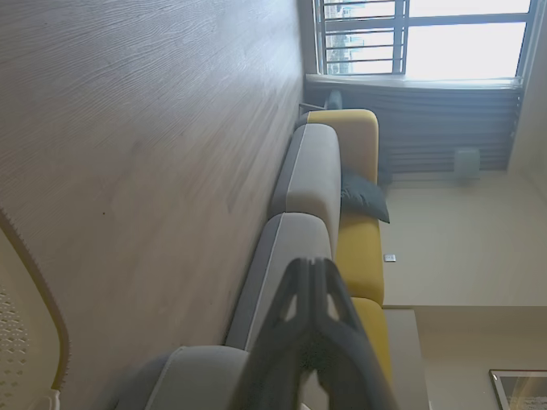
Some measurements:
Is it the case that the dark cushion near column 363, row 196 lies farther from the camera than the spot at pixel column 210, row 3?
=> yes
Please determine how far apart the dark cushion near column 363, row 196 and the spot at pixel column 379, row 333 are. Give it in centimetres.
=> 119.0
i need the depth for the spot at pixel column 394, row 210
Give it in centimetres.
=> 350.8
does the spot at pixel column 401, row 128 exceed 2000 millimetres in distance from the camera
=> yes
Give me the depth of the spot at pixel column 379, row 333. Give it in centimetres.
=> 199.2
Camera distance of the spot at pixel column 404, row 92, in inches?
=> 149.8
